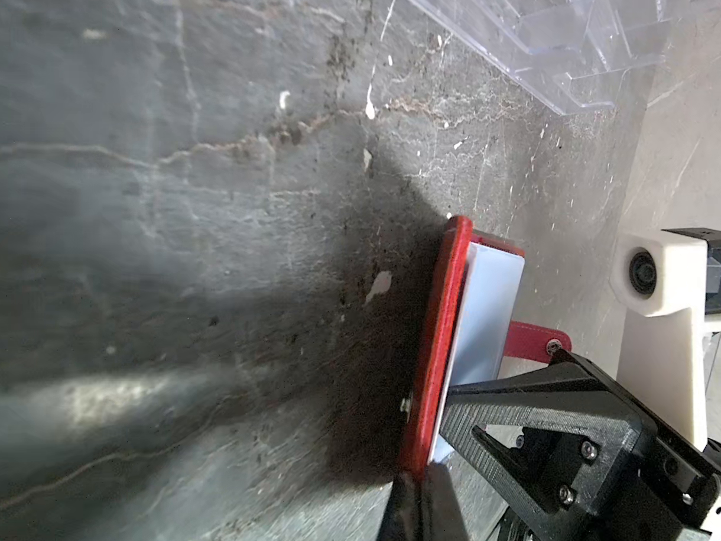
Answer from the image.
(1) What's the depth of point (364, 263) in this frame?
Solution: Looks like 4.8 in.
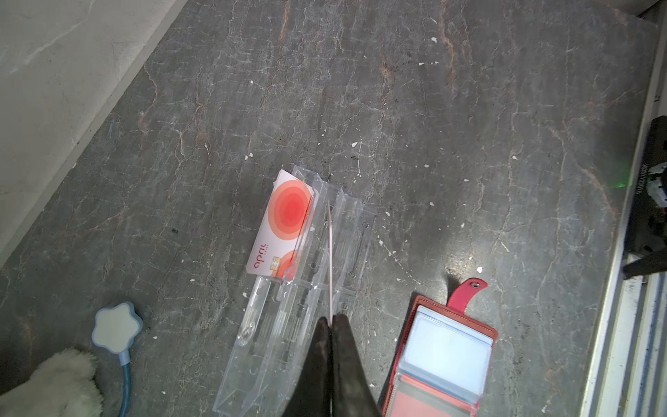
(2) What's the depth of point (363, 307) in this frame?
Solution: Looks like 11.5 in.
